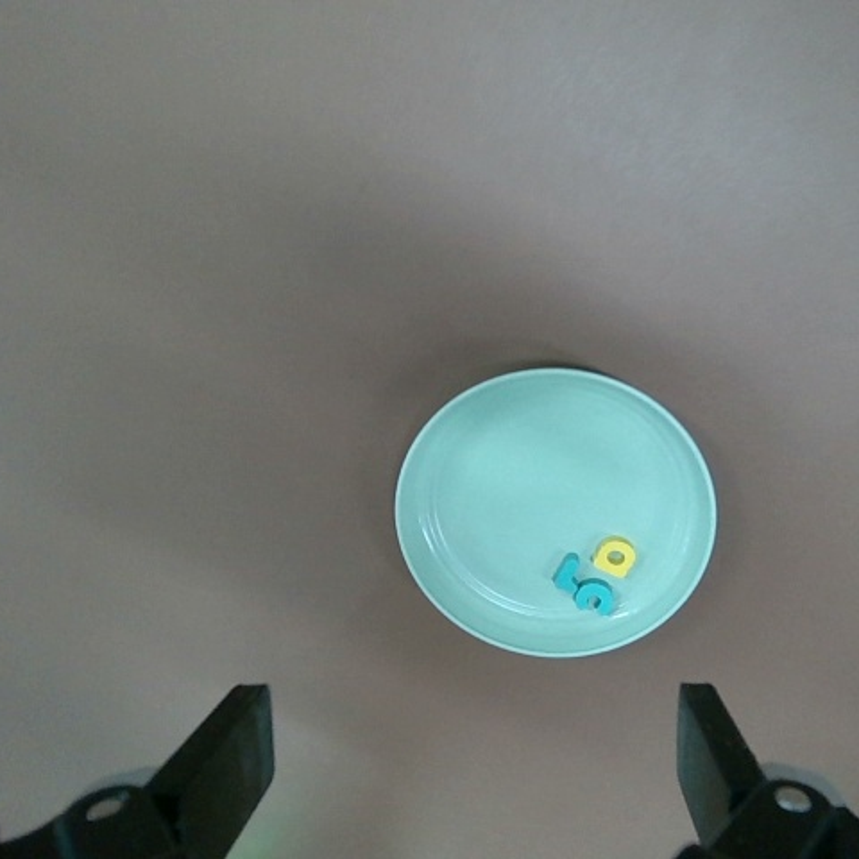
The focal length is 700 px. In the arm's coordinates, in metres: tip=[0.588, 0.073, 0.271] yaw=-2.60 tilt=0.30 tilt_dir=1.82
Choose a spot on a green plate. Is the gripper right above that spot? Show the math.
Green plate: at (544, 464)
Going straight down, the gripper lands at: (542, 377)
Error right in the picture: about 0.001 m
Error up in the picture: about -0.060 m
Picture right, in the arm's axes = (cos(yaw), sin(yaw)) = (cos(-2.60), sin(-2.60)) = (-0.857, -0.516)
Picture up, in the arm's axes = (-sin(yaw), cos(yaw)) = (0.516, -0.857)
Move = error right * picture right + error up * picture up = 0.001 * (-0.857, -0.516) + (-0.060) * (0.516, -0.857) = (-0.032, 0.051) m
Target = tip + move = (0.588, 0.073) + (-0.032, 0.051) = (0.556, 0.124) m
Distance to move = sqrt((-0.032)^2 + 0.051^2) = 0.060 m
Lined up (within 0.02 m)? 0.060 >= 0.02, so no
